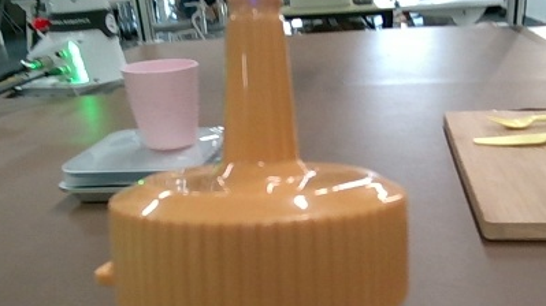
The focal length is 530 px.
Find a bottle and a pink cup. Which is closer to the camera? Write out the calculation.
Bottle: pixel (256, 269), depth: about 7.4 cm
Pink cup: pixel (162, 88), depth: about 51.4 cm
Depths: 7.4 < 51.4
Answer: bottle
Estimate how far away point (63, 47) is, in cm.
102.5
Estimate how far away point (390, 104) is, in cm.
82.1
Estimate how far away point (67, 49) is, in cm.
102.5
